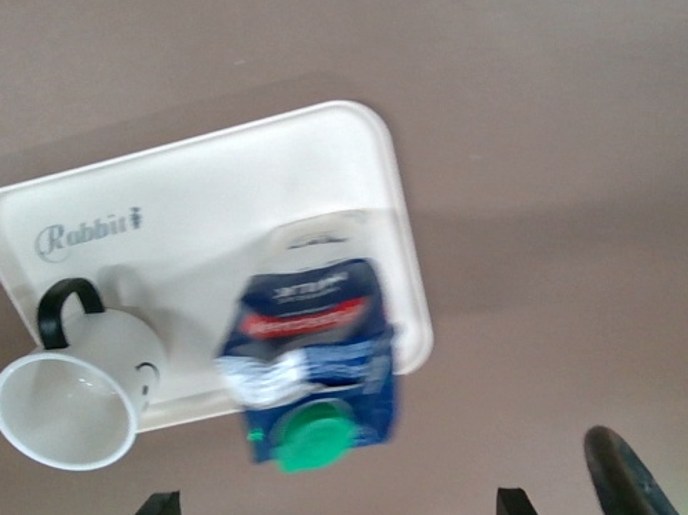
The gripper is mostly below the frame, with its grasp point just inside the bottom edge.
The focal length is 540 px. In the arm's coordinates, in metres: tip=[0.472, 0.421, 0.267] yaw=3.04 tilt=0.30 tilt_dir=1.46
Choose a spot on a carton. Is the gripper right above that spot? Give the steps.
Carton: pixel (317, 364)
Spot straight below the gripper: (346, 382)
Offset right in the image ≈ -0.012 m
Offset up in the image ≈ 0.010 m
Image right, in the arm's axes = (cos(yaw), sin(yaw)) = (cos(3.04), sin(3.04)) = (-0.995, 0.101)
Image up, in the arm's axes = (-sin(yaw), cos(yaw)) = (-0.101, -0.995)
Move = offset right × image right + offset up × image up = -0.012 × (-0.995, 0.101) + 0.010 × (-0.101, -0.995) = (0.011, -0.011) m
New position = tip + move = (0.472, 0.421) + (0.011, -0.011) = (0.483, 0.410) m
Length of the move = √(0.011² + (-0.011)²) = 0.016 m
Lined up (within 0.02 m)? 0.016 < 0.02, so yes
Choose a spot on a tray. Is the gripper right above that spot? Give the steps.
Tray: pixel (207, 198)
Spot straight below the gripper: (346, 382)
Offset right in the image ≈ -0.106 m
Offset up in the image ≈ 0.036 m
Image right, in the arm's axes = (cos(yaw), sin(yaw)) = (cos(3.04), sin(3.04)) = (-0.995, 0.101)
Image up, in the arm's axes = (-sin(yaw), cos(yaw)) = (-0.101, -0.995)
Move = offset right × image right + offset up × image up = -0.106 × (-0.995, 0.101) + 0.036 × (-0.101, -0.995) = (0.102, -0.047) m
New position = tip + move = (0.472, 0.421) + (0.102, -0.047) = (0.574, 0.374) m
Length of the move = √(0.102² + (-0.047)²) = 0.112 m
Lined up (within 0.02 m)? 0.112 ≥ 0.02, so no
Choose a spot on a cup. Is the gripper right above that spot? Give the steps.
Cup: pixel (69, 405)
Spot straight below the gripper: (346, 382)
Offset right in the image ≈ -0.223 m
Offset up in the image ≈ -0.112 m
Image right, in the arm's axes = (cos(yaw), sin(yaw)) = (cos(3.04), sin(3.04)) = (-0.995, 0.101)
Image up, in the arm's axes = (-sin(yaw), cos(yaw)) = (-0.101, -0.995)
Move = offset right × image right + offset up × image up = -0.223 × (-0.995, 0.101) + (-0.112) × (-0.101, -0.995) = (0.233, 0.089) m
New position = tip + move = (0.472, 0.421) + (0.233, 0.089) = (0.705, 0.510) m
Length of the move = √(0.233² + 0.089²) = 0.249 m
Lined up (within 0.02 m)? 0.249 ≥ 0.02, so no
